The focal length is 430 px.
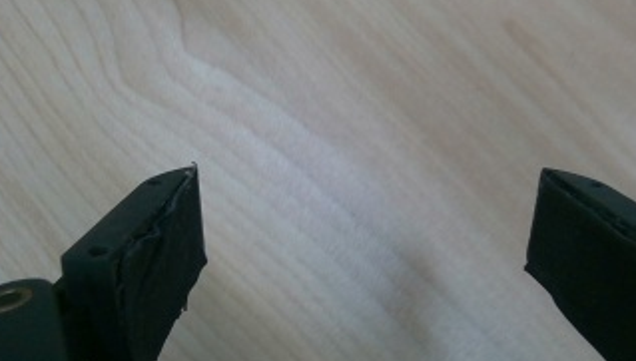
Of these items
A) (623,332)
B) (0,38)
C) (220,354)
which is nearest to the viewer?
(623,332)

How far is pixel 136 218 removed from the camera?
0.245 ft

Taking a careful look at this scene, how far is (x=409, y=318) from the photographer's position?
14.2 centimetres

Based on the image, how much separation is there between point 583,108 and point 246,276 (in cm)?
14.2

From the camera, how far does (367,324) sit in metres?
0.140

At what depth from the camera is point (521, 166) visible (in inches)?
6.22

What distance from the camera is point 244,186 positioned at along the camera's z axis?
0.149 m

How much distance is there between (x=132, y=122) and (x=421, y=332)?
120 millimetres

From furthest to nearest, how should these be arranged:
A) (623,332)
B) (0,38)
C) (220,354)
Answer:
(0,38)
(220,354)
(623,332)

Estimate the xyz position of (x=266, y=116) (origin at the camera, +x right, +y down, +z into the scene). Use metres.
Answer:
(-0.019, -0.023, 0.156)

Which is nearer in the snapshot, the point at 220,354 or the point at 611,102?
the point at 220,354

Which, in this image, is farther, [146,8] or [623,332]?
[146,8]

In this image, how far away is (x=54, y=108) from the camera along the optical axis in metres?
0.151

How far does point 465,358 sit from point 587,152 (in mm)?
90

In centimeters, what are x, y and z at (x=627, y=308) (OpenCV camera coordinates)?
(5.1, 2.1, 7.1)

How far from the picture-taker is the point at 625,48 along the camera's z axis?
174mm

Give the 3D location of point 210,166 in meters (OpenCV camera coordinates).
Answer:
(-0.037, -0.005, 0.150)

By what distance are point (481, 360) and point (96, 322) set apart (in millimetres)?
119

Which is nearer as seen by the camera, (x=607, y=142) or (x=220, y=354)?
(x=220, y=354)

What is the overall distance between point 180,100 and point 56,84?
0.044 m

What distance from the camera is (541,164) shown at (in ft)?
0.521

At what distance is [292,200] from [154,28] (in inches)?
3.31

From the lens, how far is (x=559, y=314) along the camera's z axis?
14.6 cm
